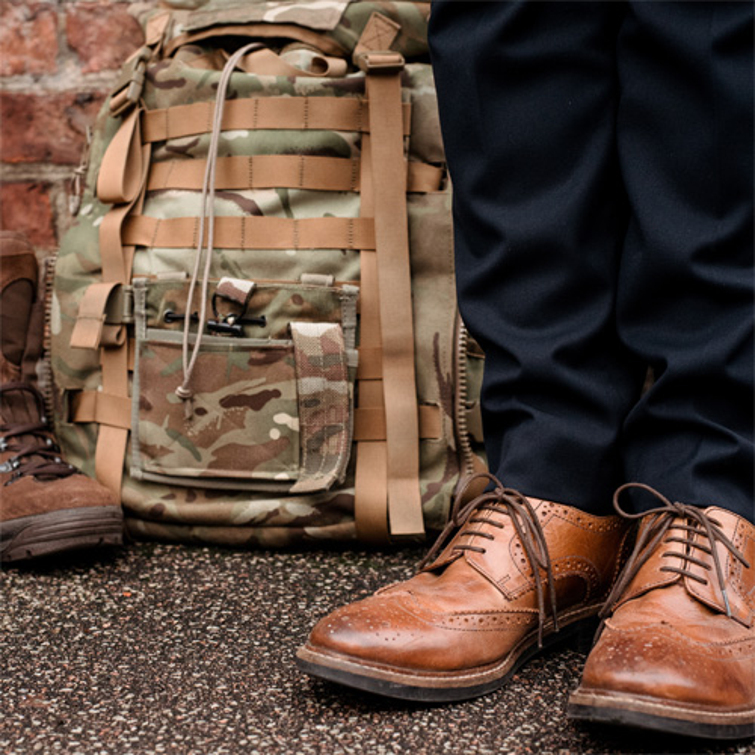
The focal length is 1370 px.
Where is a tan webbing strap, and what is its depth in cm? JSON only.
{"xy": [396, 289], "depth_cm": 118.0}
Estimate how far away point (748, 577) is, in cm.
92.2
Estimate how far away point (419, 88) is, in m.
1.196
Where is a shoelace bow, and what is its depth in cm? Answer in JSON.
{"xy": [520, 526], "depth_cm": 96.8}
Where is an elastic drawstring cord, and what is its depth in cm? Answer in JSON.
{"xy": [209, 221], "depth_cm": 118.5}
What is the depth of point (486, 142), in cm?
99.6
